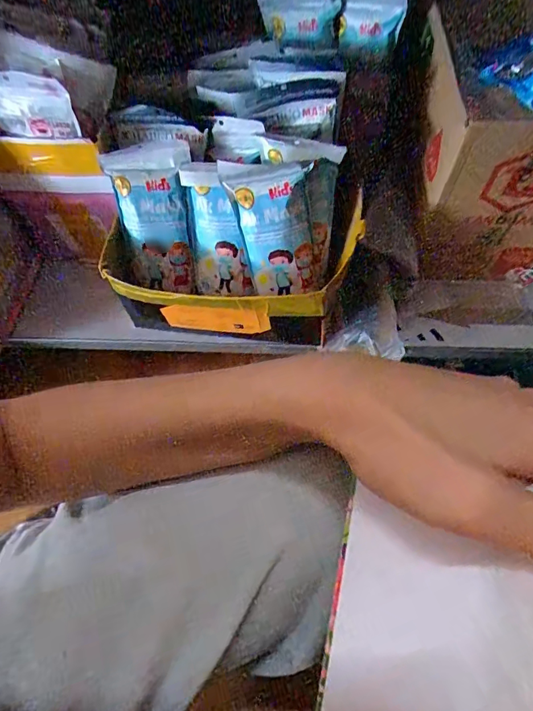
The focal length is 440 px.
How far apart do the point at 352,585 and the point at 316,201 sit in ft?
1.438

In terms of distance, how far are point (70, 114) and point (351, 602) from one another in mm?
549

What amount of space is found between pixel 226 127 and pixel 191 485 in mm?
448

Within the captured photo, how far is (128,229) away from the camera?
1.815 ft

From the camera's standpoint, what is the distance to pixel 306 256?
1.778 feet

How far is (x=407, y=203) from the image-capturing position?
0.551 metres

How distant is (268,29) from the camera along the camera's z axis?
57.5cm

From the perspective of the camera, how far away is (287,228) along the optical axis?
516 millimetres

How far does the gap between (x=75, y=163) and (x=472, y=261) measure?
0.527m

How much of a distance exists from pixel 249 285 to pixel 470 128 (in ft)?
0.981

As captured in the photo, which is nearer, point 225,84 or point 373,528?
point 373,528

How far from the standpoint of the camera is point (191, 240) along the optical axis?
566 millimetres

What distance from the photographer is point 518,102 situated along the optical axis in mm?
435

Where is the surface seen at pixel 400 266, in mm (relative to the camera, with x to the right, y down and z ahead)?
(180, -120, 592)

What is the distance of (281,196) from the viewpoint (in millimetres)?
496

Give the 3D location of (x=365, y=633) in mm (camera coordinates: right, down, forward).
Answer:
(36, 102, 161)

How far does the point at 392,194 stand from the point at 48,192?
17.99 inches

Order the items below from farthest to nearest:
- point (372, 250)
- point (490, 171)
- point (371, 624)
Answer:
point (372, 250) > point (490, 171) > point (371, 624)

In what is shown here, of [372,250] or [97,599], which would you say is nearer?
[97,599]

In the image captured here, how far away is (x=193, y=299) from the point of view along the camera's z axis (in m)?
0.500

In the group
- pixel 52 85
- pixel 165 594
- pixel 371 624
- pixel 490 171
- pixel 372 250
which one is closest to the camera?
pixel 371 624

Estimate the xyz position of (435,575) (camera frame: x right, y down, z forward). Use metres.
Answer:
(0.059, 0.077, 0.153)

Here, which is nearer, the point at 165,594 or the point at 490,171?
the point at 165,594
